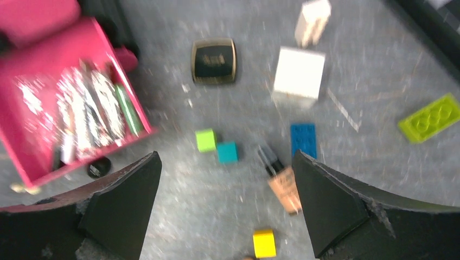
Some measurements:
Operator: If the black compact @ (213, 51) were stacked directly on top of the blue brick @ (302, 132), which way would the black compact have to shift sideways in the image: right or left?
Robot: right
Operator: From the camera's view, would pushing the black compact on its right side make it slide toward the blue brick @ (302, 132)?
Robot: no
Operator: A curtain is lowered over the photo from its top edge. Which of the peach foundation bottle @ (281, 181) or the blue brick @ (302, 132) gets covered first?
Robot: the blue brick
